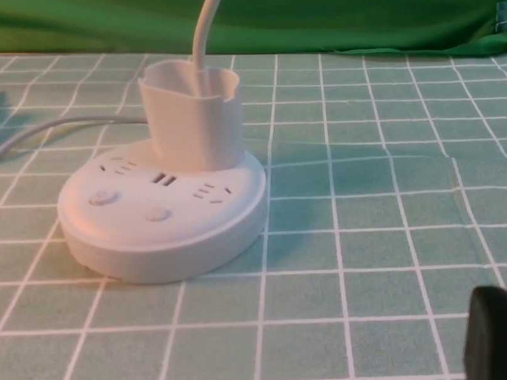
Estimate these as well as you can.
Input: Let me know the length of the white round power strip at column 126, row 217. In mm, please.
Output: 130 mm
